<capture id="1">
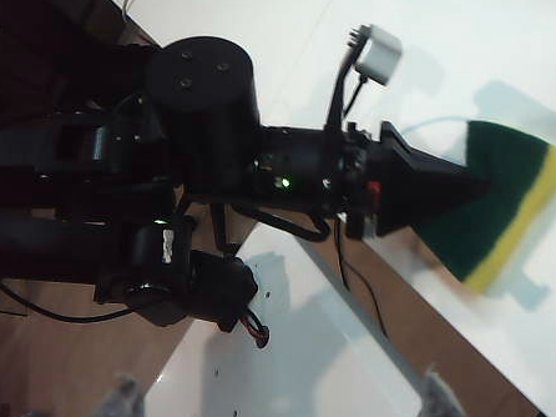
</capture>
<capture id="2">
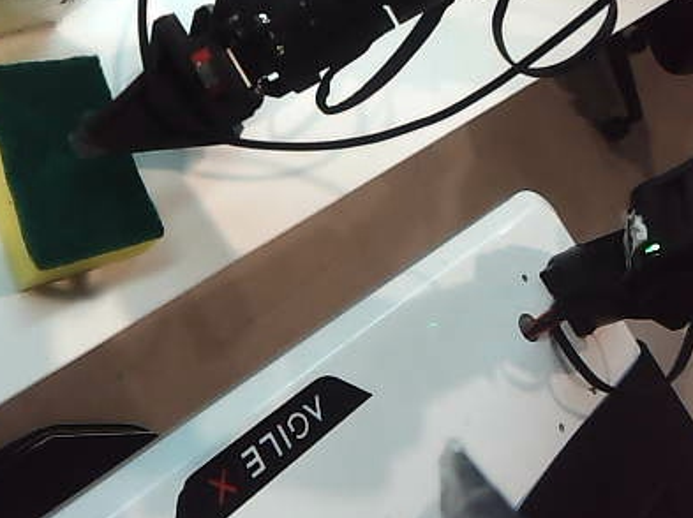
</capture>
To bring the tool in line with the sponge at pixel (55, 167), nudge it left.
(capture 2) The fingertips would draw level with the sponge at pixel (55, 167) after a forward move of 27.0 cm.
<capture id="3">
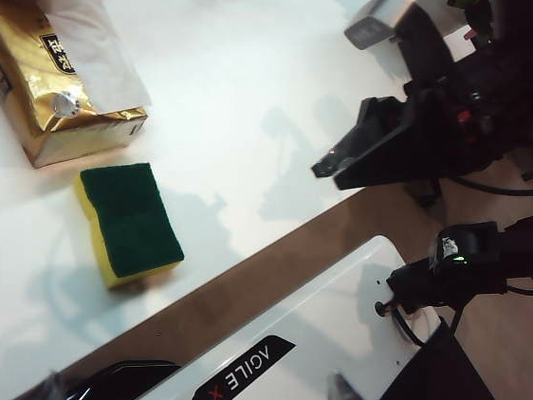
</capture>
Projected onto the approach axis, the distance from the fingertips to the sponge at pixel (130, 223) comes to 27.3 cm.
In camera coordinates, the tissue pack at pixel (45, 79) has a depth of 35.8 cm.
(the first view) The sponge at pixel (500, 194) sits 30.3 cm from the gripper's fingertips.
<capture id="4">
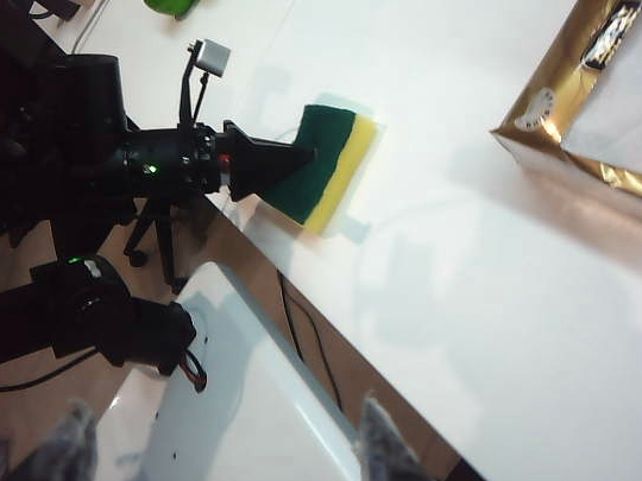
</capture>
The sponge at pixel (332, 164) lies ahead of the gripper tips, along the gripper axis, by 34.4 cm.
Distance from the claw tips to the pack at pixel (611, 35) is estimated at 26.4 cm.
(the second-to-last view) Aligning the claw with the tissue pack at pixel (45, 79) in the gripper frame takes 15.3 cm left and 0.6 cm up.
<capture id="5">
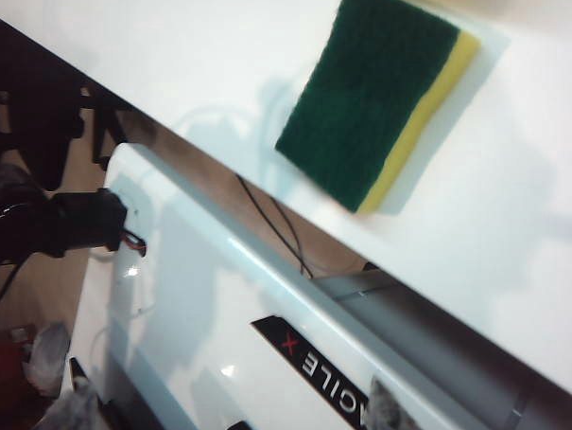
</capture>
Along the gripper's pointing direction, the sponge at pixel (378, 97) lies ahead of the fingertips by 16.2 cm.
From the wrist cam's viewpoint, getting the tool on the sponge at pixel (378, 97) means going up.
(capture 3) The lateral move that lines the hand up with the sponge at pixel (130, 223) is 9.1 cm left.
